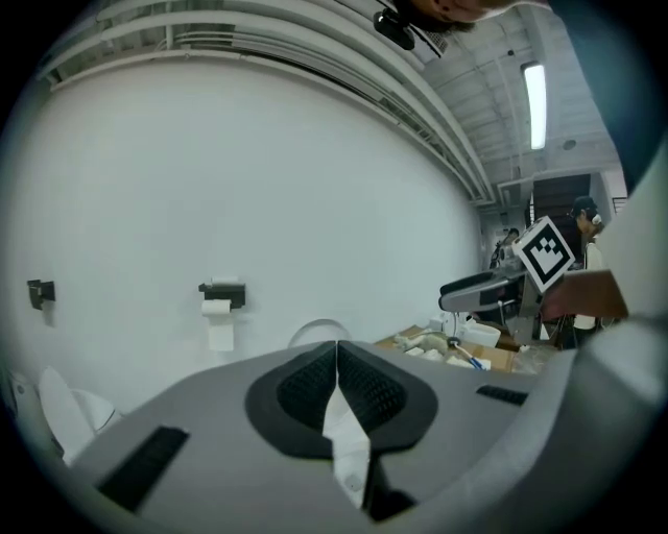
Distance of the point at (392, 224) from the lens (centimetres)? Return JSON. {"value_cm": 110.4}
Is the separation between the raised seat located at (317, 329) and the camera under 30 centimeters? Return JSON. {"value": false}
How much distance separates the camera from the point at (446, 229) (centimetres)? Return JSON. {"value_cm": 164.1}
